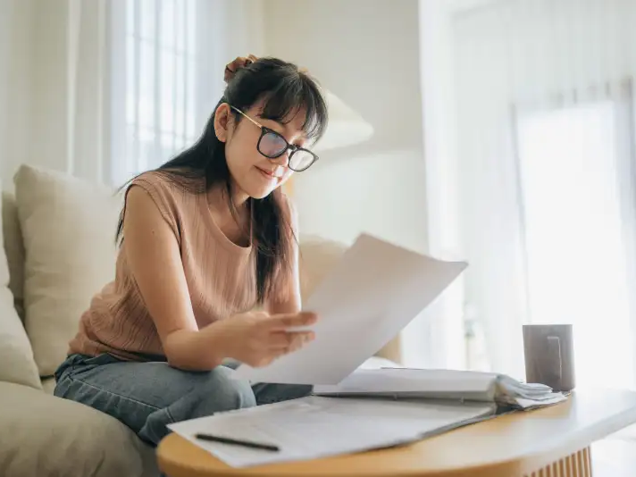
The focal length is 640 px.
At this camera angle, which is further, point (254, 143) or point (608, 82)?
point (608, 82)

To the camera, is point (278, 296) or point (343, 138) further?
point (343, 138)

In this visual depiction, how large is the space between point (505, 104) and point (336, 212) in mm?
877

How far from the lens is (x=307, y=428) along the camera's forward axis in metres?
0.67

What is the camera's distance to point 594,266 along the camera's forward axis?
7.94ft

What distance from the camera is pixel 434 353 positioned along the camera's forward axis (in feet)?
7.70

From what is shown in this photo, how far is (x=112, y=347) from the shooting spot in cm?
106

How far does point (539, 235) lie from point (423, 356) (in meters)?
0.71

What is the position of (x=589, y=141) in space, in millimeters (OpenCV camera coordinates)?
(1060, -379, 2482)

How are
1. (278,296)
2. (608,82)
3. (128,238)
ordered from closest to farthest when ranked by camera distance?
(128,238)
(278,296)
(608,82)

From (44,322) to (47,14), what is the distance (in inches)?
41.3

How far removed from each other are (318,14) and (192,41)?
1.91 ft

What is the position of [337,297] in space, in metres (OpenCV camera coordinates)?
(0.02, 0.06, 0.67)

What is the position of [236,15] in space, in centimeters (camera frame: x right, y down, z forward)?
(-34, -92, 262)

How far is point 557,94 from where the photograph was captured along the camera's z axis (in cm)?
256

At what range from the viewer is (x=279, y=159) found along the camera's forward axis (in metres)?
1.09

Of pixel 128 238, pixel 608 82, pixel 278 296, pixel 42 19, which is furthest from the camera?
pixel 608 82

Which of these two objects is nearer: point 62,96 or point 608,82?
point 62,96

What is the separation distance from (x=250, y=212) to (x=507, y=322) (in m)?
1.74

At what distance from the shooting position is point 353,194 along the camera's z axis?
2533 mm

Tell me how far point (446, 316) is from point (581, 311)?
517 mm

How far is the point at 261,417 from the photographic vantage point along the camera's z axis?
0.72m

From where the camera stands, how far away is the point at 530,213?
2602 mm
